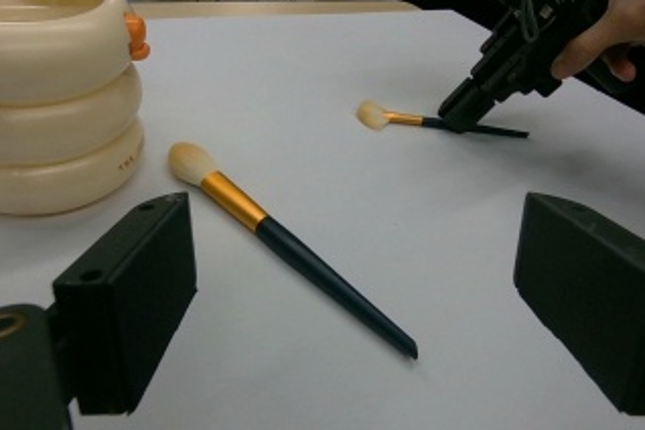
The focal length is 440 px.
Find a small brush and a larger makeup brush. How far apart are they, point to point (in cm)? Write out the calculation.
Small brush: pixel (372, 114), depth ~ 36.8 cm
Larger makeup brush: pixel (193, 169), depth ~ 26.0 cm
Difference across the image ~ 12.8 cm
Depth difference = 36.8 - 26.0 = 10.8 cm
Total distance = sqrt(difference across the image**2 + depth difference**2) = sqrt(12.8**2 + 10.8**2) = 16.7 cm
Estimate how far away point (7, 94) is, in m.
0.177
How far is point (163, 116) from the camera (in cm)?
31.6
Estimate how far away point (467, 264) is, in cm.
26.6
